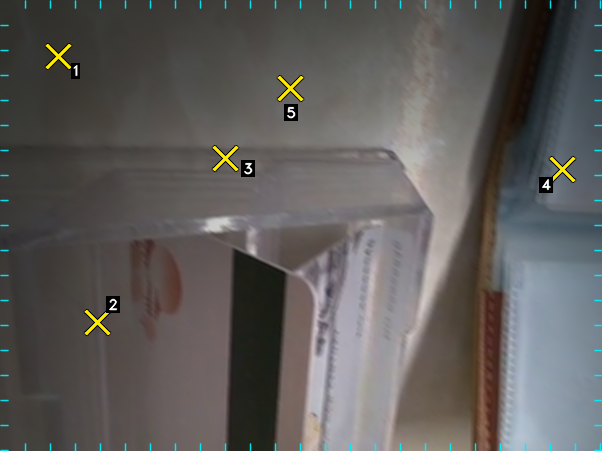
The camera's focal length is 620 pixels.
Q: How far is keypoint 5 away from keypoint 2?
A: Approx. 69 mm
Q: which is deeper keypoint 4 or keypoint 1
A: Keypoint 4
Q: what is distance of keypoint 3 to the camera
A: Approx. 140 mm
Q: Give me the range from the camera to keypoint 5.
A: Approx. 141 mm
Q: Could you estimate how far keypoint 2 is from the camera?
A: Approx. 139 mm
